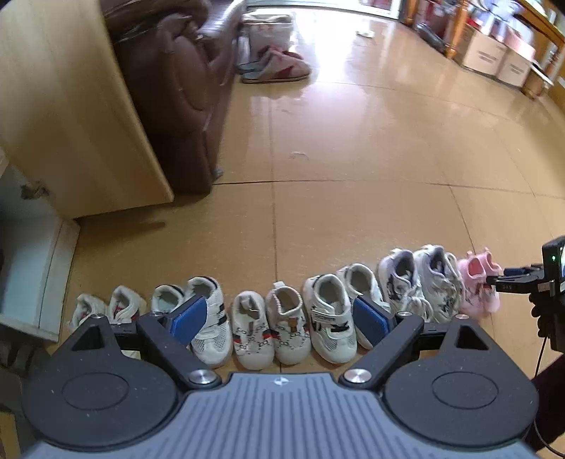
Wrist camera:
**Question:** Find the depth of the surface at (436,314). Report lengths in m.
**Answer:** 0.440

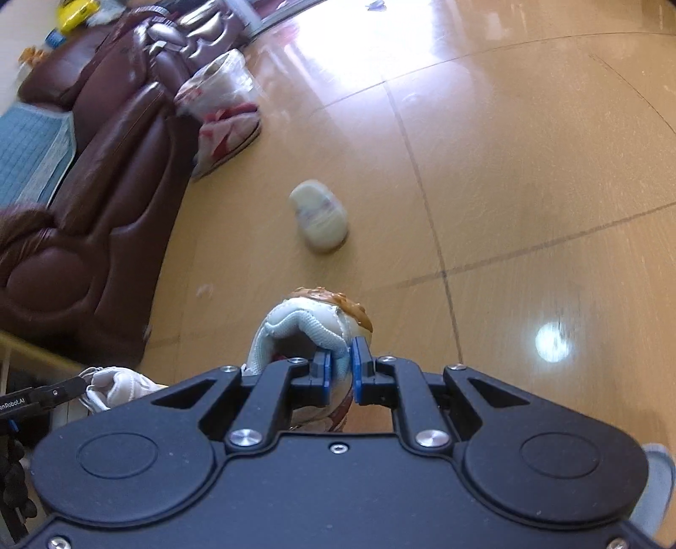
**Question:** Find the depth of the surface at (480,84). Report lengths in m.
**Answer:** 0.457

